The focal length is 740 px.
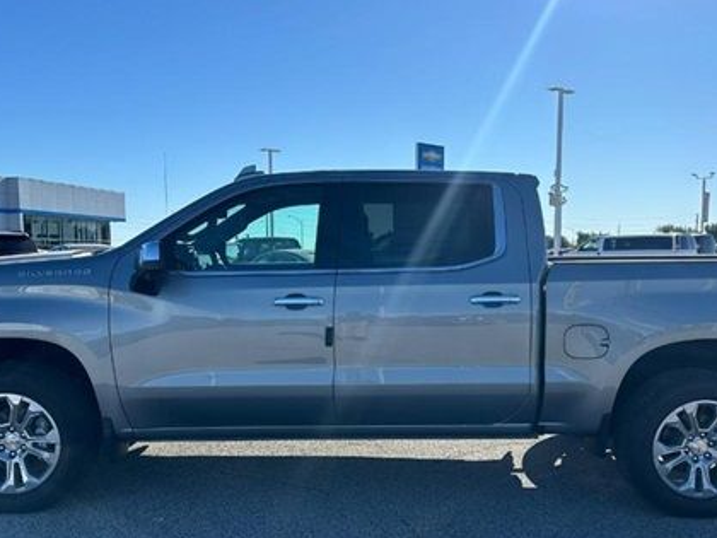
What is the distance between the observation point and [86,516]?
430 cm

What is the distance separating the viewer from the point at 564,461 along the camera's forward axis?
5361mm

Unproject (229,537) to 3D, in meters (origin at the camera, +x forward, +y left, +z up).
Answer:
(3.99, 0.71, -1.47)

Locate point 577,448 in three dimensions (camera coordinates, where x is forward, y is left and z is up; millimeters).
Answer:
(5635, -1698, -1387)

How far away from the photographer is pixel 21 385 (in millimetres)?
4337

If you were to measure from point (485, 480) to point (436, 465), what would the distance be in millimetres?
467

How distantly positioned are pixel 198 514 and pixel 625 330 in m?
2.73

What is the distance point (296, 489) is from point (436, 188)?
83.5 inches

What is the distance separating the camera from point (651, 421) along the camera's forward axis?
4193mm

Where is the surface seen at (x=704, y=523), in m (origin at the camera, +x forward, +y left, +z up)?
(4.16, -2.00, -1.47)

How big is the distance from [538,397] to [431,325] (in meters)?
0.78

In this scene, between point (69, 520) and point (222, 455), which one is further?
point (222, 455)

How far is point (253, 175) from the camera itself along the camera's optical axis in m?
4.65

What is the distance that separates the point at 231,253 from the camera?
4.51 meters

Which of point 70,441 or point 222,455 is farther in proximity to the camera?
point 222,455

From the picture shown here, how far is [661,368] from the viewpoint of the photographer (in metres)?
4.45

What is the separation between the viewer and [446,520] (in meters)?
4.22

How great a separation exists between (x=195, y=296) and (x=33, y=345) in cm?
111

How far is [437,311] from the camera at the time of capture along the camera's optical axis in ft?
14.1

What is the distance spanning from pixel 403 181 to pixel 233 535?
7.52 ft
